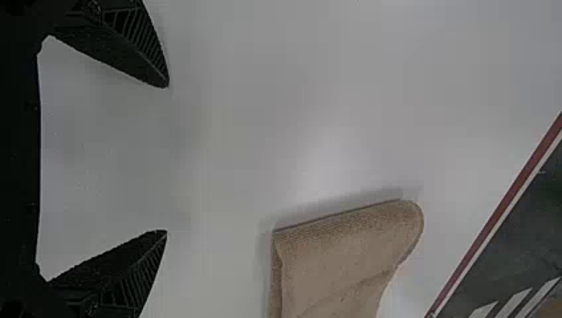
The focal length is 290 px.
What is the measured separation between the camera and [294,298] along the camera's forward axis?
304 mm

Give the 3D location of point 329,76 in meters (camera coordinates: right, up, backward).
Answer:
(0.037, 0.064, -0.223)

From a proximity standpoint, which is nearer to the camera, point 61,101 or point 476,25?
point 61,101

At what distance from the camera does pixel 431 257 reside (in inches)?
17.97

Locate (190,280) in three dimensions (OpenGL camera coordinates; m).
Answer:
(-0.087, -0.117, -0.272)

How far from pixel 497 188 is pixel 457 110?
0.21 m

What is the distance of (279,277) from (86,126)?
0.23 m

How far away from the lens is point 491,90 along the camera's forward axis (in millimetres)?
309

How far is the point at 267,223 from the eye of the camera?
0.28 meters

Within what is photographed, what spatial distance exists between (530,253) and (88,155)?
4.73 meters

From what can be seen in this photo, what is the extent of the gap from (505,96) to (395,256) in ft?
0.74

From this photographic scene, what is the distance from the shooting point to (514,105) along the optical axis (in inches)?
13.37

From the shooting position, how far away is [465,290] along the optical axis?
320.4 cm

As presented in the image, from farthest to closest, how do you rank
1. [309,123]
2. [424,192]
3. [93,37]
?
[424,192], [309,123], [93,37]

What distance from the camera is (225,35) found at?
7.08 inches

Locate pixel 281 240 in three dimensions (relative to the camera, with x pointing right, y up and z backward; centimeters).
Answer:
(0.1, -7.8, -27.2)

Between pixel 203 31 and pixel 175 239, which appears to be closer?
pixel 203 31

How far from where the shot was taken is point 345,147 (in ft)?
0.87

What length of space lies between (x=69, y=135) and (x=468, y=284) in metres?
3.94

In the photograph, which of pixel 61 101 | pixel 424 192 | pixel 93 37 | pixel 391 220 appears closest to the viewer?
pixel 93 37

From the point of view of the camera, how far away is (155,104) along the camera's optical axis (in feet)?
0.60

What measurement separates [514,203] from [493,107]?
294.3 cm

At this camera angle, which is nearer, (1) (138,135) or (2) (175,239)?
(1) (138,135)
